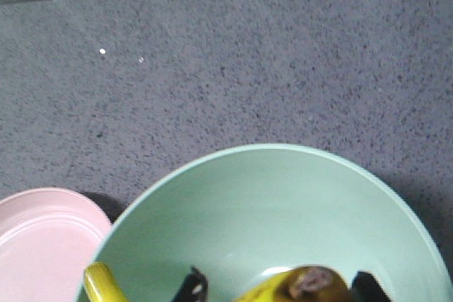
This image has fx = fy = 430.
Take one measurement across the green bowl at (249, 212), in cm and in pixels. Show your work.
Physical span ≈ 17.6 cm
Edge pixels: (124, 213), (445, 267)
Apparent span = √((445 − 124)² + (267 − 213)²) = 326 px
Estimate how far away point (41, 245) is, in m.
0.381
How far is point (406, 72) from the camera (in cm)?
36.1
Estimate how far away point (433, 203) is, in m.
0.304
